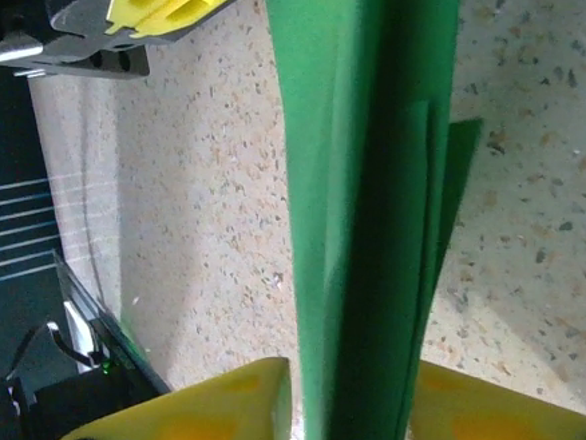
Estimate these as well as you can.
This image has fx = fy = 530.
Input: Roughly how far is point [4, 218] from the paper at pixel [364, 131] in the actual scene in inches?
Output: 26
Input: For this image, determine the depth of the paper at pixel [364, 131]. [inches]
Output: 3
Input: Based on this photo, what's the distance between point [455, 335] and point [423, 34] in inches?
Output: 3
